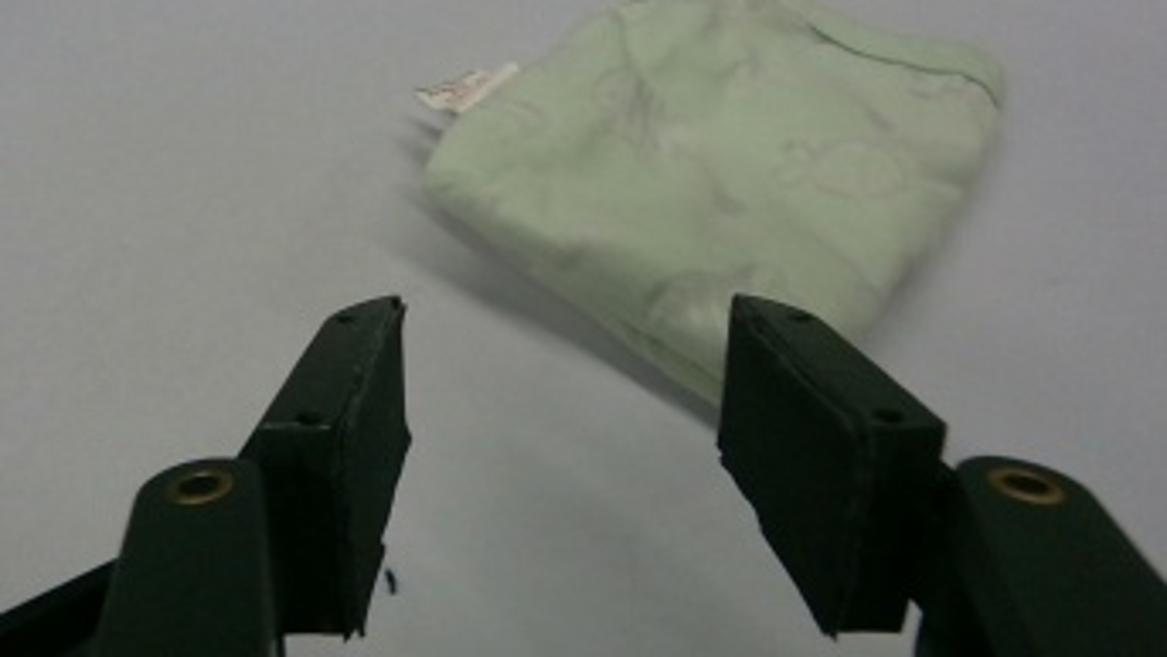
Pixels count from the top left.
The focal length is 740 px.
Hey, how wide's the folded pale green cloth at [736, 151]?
approximately 9.7 cm
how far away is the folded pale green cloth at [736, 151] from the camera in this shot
approximately 17.9 cm
